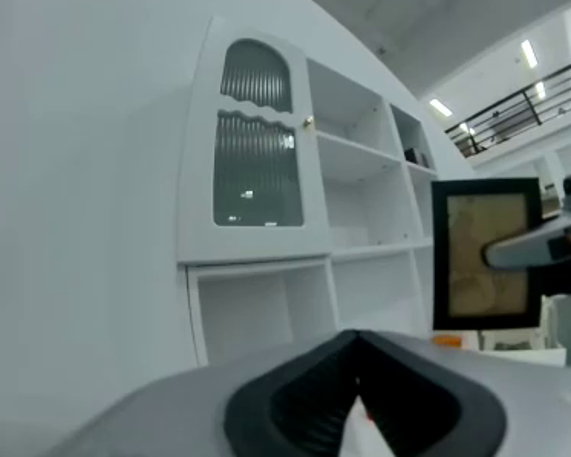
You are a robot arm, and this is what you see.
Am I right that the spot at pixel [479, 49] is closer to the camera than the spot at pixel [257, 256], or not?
no
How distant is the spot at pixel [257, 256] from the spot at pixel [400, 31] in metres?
approx. 6.1 metres
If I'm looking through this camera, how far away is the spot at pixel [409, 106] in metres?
approx. 1.7 metres
